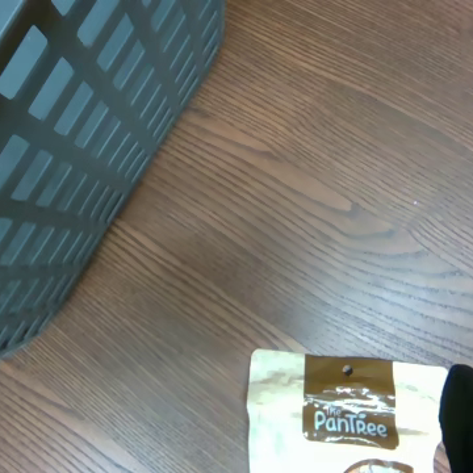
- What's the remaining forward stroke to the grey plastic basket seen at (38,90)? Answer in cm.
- Approx. 10.1cm
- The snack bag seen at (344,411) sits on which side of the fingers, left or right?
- Right
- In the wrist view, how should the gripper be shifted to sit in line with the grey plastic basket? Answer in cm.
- Left by 6.6cm / up by 5.1cm
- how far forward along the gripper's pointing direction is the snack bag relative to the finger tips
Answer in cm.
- Approx. 17.5cm
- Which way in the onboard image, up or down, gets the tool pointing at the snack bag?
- Down
